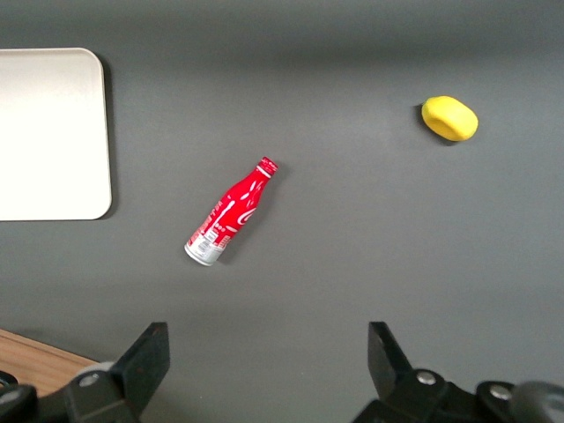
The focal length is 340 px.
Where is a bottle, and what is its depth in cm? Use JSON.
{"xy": [238, 204], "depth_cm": 51.1}
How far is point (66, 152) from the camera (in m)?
0.55
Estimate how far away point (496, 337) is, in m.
0.57
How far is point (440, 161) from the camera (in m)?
0.54
